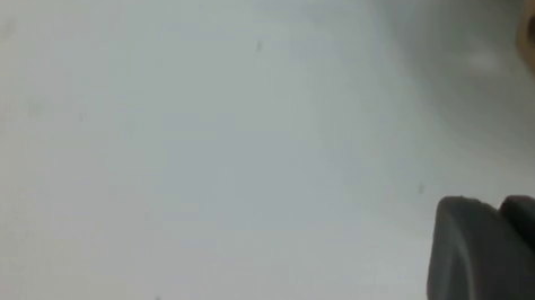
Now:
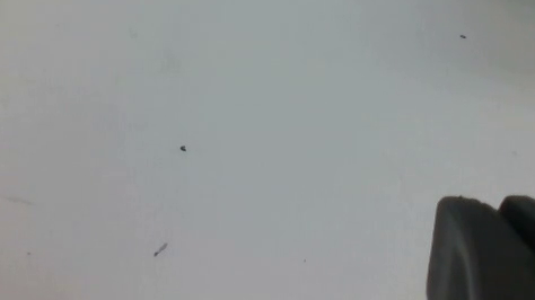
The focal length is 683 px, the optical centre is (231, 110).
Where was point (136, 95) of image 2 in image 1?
[117, 262]
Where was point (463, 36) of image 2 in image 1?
[423, 193]
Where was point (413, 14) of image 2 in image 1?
[376, 171]
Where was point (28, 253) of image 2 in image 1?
out of view
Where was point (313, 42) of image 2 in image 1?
[284, 202]
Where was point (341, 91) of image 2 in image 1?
[311, 252]
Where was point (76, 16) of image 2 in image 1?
[61, 183]
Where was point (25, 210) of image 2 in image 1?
out of view
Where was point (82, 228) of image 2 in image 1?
out of view
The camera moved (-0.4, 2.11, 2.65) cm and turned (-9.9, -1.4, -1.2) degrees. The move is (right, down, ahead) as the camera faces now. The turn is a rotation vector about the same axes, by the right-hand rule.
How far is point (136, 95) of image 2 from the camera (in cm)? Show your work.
In image 1: (117, 262)
Lens distortion: small
Corrected for the turn = (117, 262) rotated by (9.9, 1.4, 1.2) degrees = (135, 139)
Disparity in y = 139 − 95 = 44 px
Pixels from centre = 139 − 110 = 29 px
Depth = (focal length × move down − pixels from centre × move ahead) / disparity = (683 × 2.11 − 29 × 2.65) / 44 = (1441.13 − 76.85) / 44 = 1364.28 / 44 = 31.0 cm
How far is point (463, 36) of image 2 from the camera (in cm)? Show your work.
In image 1: (423, 193)
Lens distortion: small
Corrected for the turn = (423, 193) rotated by (9.9, 1.4, 1.2) degrees = (439, 79)
Disparity in y = 79 − 36 = 43 px
Pixels from centre = 79 − 110 = -31 px
Depth = (focal length × move down − pixels from centre × move ahead) / disparity = (683 × 2.11 − (-31) × 2.65) / 43 = (1441.13 − (-82.15)) / 43 = 1523.28 / 43 = 35.4 cm
